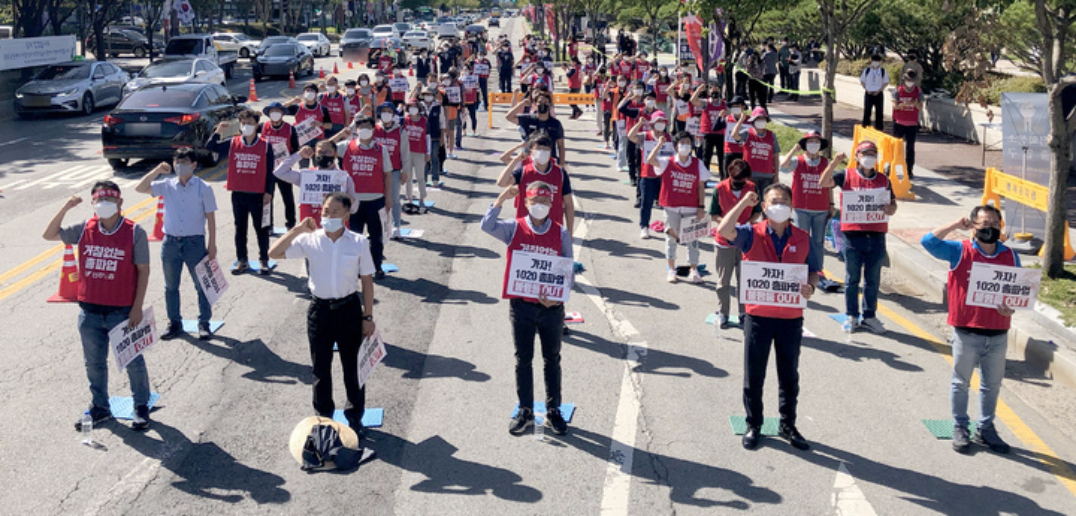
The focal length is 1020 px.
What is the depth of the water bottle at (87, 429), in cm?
712.1
